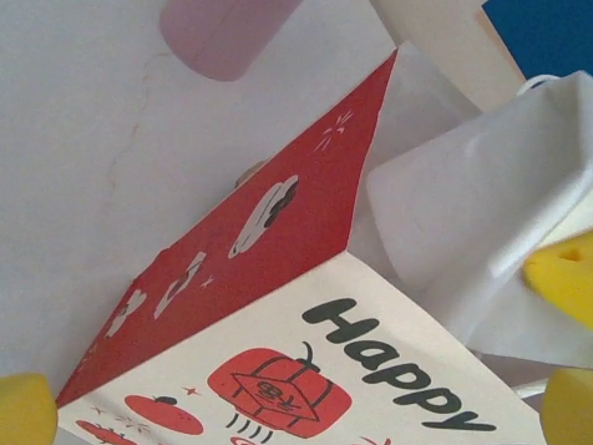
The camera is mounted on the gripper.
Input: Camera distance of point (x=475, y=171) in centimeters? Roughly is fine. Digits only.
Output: 16
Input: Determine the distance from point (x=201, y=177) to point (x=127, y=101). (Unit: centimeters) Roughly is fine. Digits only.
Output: 9
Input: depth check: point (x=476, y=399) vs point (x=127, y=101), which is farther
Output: point (x=127, y=101)
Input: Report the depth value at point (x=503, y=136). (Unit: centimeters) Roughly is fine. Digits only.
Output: 16
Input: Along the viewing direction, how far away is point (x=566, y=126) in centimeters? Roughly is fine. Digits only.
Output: 14
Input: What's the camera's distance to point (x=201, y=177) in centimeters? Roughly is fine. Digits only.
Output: 44
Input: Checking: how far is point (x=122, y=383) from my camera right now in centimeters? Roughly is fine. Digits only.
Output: 20
